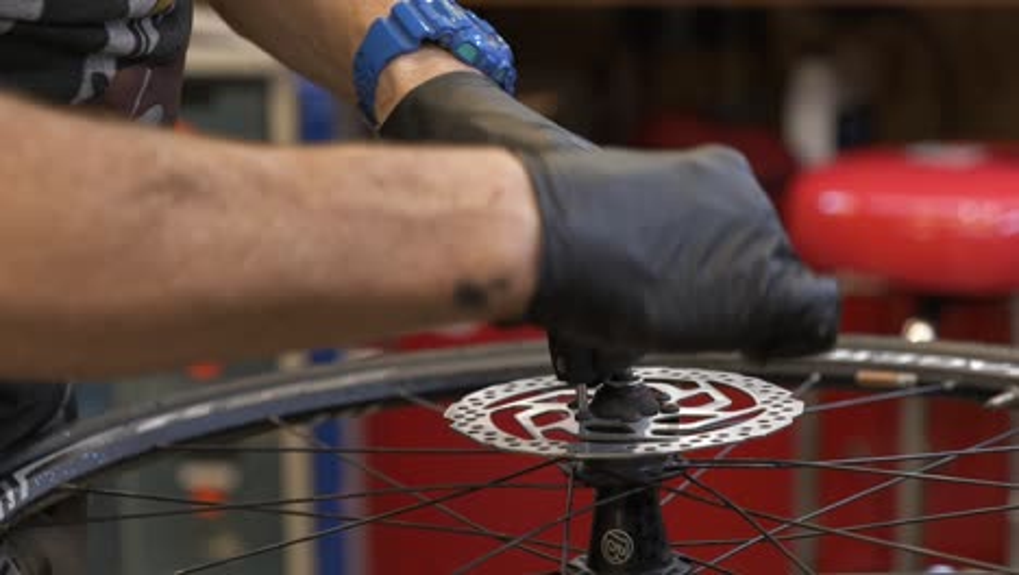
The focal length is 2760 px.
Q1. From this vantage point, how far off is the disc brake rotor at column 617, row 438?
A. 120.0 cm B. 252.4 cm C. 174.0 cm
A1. A.

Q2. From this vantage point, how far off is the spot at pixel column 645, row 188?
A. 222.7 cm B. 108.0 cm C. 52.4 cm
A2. B.

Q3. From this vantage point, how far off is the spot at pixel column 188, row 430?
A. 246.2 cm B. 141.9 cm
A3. B.

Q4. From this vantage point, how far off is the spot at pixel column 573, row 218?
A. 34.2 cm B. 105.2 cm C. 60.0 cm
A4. B.

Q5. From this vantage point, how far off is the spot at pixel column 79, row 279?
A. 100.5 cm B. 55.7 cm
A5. A.

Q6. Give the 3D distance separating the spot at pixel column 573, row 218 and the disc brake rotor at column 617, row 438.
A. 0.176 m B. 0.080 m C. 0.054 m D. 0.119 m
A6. A.

